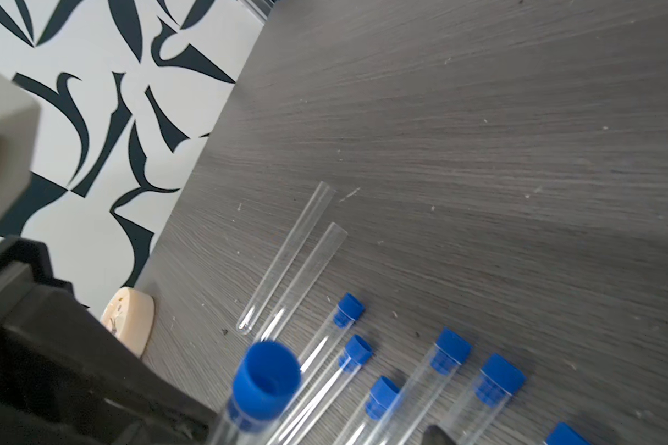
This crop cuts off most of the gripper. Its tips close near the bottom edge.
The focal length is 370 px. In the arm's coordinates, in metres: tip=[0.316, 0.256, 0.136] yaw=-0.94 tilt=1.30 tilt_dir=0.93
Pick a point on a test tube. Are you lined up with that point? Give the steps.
Test tube: pixel (319, 201)
Going straight down, the gripper lands at: (297, 440)
Gap right in the picture ≈ -0.094 m (measured in the arm's xy plane; from this camera angle, the point appears right of the landing spot)
Gap up in the picture ≈ 0.226 m
Picture right, in the arm's axes = (cos(yaw), sin(yaw)) = (cos(-0.94), sin(-0.94)) = (0.590, -0.808)
Picture up, in the arm's axes = (-sin(yaw), cos(yaw)) = (0.808, 0.590)
Move = gap right × picture right + gap up × picture up = -0.094 × (0.590, -0.808) + 0.226 × (0.808, 0.590) = (0.127, 0.209) m
New position = tip + move = (0.316, 0.256) + (0.127, 0.209) = (0.443, 0.465) m
Distance to move = √(0.127² + 0.209²) = 0.245 m
Lined up (within 0.02 m)? 0.245 ≥ 0.02, so no
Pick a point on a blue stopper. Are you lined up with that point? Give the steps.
Blue stopper: pixel (454, 347)
Going straight down, the gripper lands at: (297, 440)
Gap right in the picture ≈ -0.002 m
Gap up in the picture ≈ 0.060 m
Picture right, in the arm's axes = (cos(yaw), sin(yaw)) = (cos(-0.94), sin(-0.94)) = (0.590, -0.808)
Picture up, in the arm's axes = (-sin(yaw), cos(yaw)) = (0.808, 0.590)
Move = gap right × picture right + gap up × picture up = -0.002 × (0.590, -0.808) + 0.060 × (0.808, 0.590) = (0.047, 0.037) m
New position = tip + move = (0.316, 0.256) + (0.047, 0.037) = (0.363, 0.293) m
Distance to move = √(0.047² + 0.037²) = 0.060 m
Lined up (within 0.02 m)? 0.060 ≥ 0.02, so no
